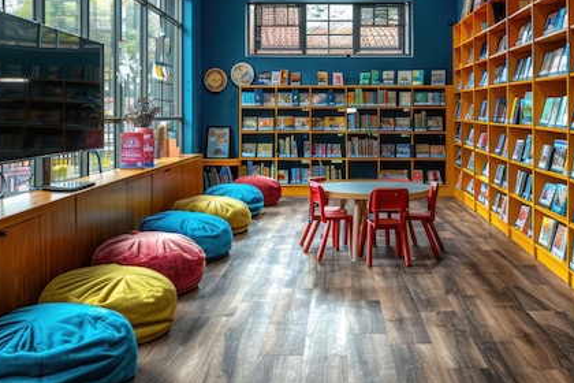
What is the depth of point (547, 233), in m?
4.918
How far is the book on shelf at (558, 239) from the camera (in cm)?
460.2
